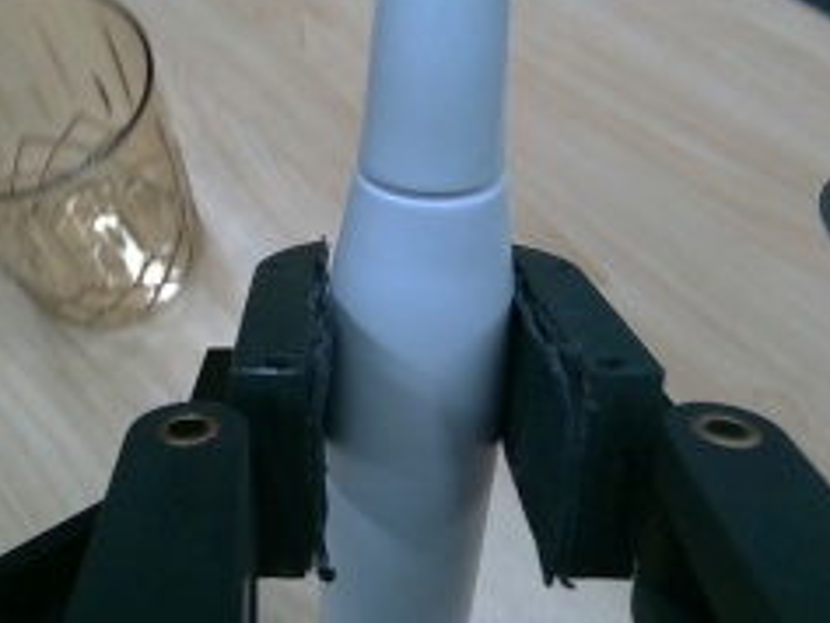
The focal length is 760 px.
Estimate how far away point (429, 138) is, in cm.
7.9
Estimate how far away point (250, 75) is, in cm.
34.2
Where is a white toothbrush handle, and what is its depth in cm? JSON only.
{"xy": [422, 295], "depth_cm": 8.5}
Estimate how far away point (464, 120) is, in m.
0.079
